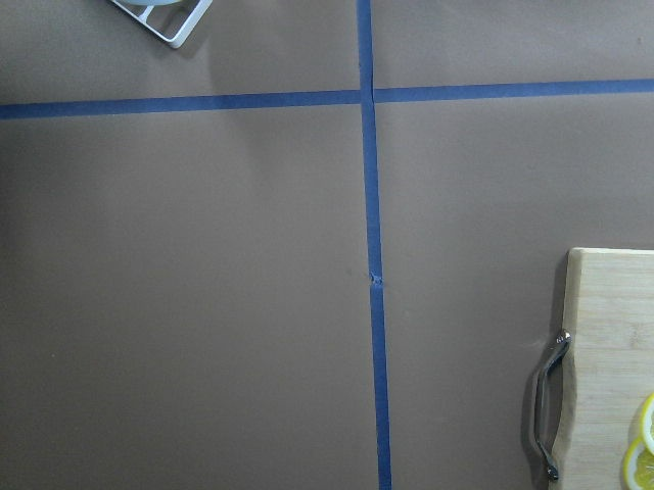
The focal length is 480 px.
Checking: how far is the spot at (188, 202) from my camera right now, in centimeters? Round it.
Roughly 35 cm from the viewpoint.

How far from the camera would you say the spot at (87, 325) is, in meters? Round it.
The depth is 0.35 m.

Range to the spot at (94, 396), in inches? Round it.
Around 14 in.

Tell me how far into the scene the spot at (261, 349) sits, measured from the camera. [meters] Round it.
0.36 m, roughly.

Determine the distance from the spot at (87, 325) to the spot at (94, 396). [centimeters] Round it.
Close to 5 cm.

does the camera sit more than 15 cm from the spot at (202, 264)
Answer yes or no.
Yes

